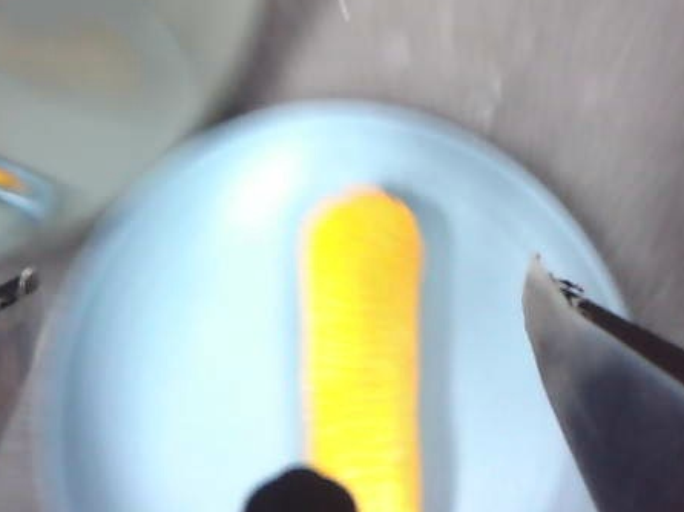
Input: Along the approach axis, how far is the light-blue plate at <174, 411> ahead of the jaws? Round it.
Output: Approx. 0.09 metres.
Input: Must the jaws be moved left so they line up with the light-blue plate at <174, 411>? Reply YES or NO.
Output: YES
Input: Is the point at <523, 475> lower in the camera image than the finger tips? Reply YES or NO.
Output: YES.
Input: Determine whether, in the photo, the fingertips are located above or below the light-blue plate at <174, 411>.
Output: Above.
